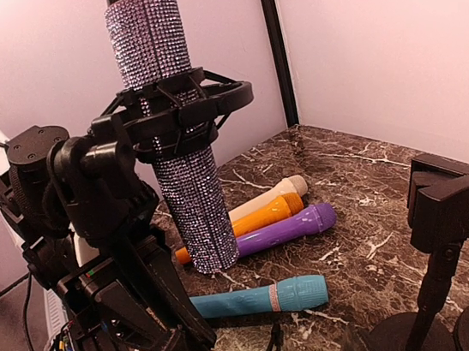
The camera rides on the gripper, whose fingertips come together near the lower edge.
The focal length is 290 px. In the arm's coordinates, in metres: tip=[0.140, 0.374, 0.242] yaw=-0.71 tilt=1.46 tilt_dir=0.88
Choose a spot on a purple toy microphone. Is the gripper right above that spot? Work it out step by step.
Purple toy microphone: pixel (315, 219)
Going straight down, the gripper lands: below the picture
Gap right in the picture: about 0.043 m
Gap up in the picture: about 0.307 m
Picture right, in the arm's axes = (cos(yaw), sin(yaw)) = (cos(-0.71), sin(-0.71)) = (0.758, -0.652)
Picture up, in the arm's axes = (-sin(yaw), cos(yaw)) = (0.652, 0.758)
Move = gap right * picture right + gap up * picture up = 0.043 * (0.758, -0.652) + 0.307 * (0.652, 0.758) = (0.233, 0.205) m
Target = tip + move = (0.140, 0.374) + (0.233, 0.205) = (0.373, 0.579) m
Length of the move = sqrt(0.233^2 + 0.205^2) = 0.310 m
Lined up (within 0.02 m)? 0.310 >= 0.02, so no
